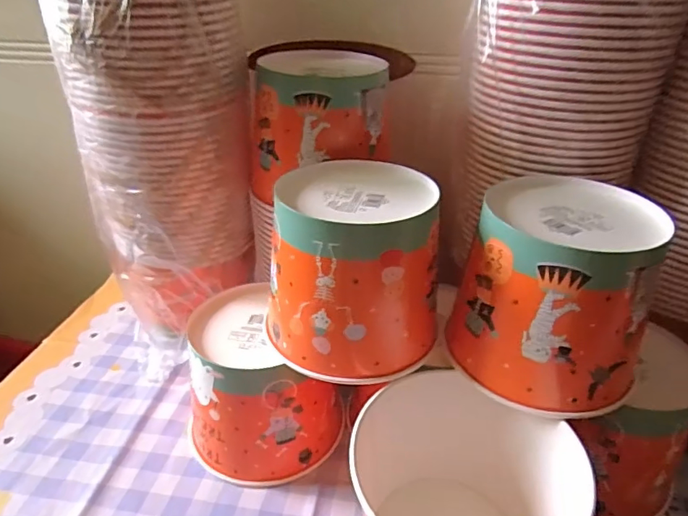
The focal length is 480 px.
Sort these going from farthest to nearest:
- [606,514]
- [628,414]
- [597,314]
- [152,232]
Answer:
[152,232] > [606,514] > [628,414] > [597,314]

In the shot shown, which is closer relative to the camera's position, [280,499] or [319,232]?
[319,232]

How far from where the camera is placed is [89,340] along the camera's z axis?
0.648 m

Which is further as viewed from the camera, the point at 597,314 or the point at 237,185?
the point at 237,185

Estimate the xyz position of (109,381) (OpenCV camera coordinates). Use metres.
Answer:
(-0.281, 0.149, 0.578)

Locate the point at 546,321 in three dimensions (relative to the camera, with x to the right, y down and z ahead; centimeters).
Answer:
(14.1, 4.4, 32.9)

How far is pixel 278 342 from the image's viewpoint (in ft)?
1.350

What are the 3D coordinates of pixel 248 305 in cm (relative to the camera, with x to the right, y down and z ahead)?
(-9.8, 4.9, 49.3)

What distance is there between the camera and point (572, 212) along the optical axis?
37.2 cm

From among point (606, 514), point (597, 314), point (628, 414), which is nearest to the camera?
point (597, 314)

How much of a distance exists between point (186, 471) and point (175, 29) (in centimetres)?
40.8

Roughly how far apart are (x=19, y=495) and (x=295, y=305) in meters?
0.329

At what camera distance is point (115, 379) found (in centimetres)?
58.2

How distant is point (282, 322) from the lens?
399mm

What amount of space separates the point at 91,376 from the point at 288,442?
0.292 meters

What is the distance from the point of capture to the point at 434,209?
1.182 feet

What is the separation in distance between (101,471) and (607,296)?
0.481 m

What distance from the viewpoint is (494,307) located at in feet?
1.156

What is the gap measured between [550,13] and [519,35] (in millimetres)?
29

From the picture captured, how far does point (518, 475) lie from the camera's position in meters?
0.391

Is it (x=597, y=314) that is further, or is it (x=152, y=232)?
(x=152, y=232)

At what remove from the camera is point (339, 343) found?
0.374 m

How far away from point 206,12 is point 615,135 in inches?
14.63
